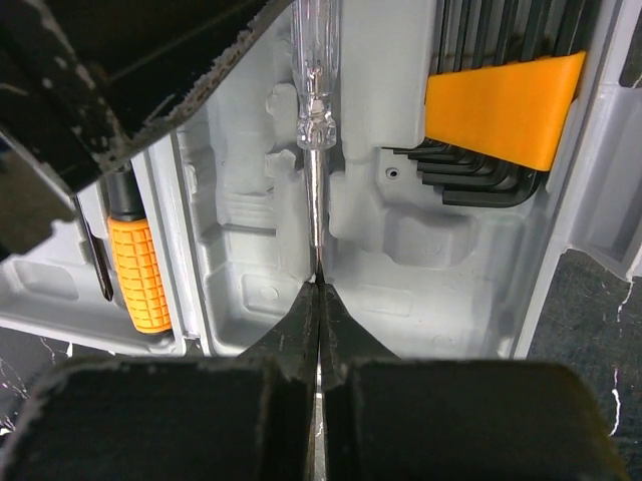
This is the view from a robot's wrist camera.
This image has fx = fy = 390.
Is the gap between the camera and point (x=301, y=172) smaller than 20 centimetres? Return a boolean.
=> true
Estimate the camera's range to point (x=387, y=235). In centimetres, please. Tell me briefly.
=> About 12.6 centimetres from the camera.
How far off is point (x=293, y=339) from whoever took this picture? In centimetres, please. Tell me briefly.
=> The camera is 9.1 centimetres from point (x=293, y=339).
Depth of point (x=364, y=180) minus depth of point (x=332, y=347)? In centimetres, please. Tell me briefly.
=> Point (x=364, y=180) is farther by 3.5 centimetres.
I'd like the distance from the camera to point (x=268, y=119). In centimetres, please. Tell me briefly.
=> Roughly 13.0 centimetres from the viewpoint.
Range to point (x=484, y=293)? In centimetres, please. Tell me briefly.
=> It's roughly 14.0 centimetres from the lens.
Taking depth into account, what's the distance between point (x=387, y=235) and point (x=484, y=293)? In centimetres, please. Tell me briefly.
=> 4.4 centimetres or so.
